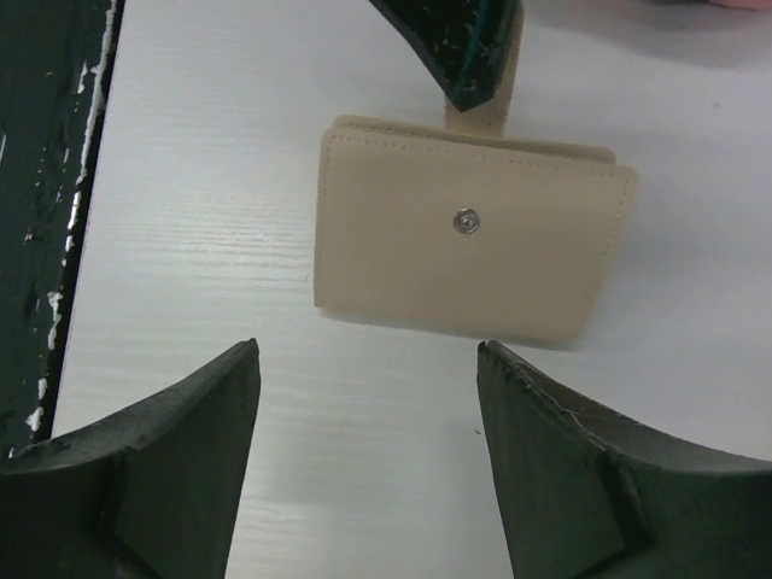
1. How far off is the small metal stud located at [466, 220] from the hand's fingertips?
approx 6.5 centimeters
